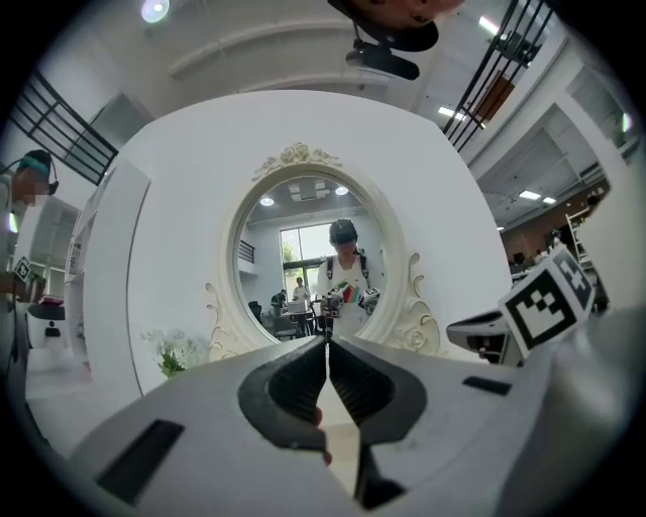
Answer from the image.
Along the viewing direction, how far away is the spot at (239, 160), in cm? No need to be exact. The depth is 51 centimetres.
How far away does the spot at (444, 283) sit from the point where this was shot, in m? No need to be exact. The spot at (444, 283) sits about 0.42 metres away.
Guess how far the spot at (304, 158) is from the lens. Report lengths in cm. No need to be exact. Maybe 45 centimetres.
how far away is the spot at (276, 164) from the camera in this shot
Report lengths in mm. I'd estimate 446 millimetres.
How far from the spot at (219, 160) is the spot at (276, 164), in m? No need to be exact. Somewhere around 0.33 metres.
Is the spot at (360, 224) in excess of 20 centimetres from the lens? Yes.
